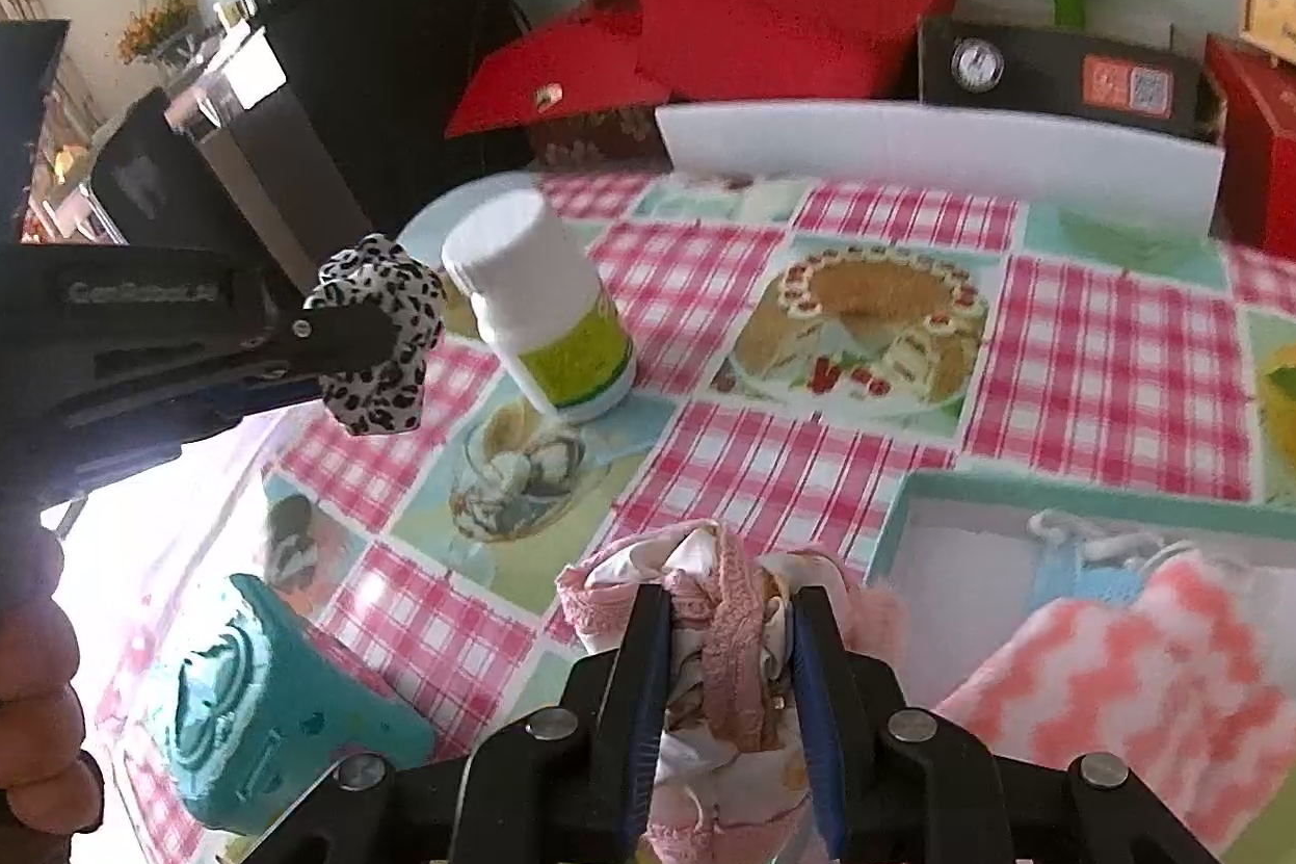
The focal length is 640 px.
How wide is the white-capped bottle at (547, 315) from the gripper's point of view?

approximately 0.055 metres

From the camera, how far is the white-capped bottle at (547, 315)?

approximately 0.247 metres

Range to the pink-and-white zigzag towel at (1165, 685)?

approximately 0.103 metres

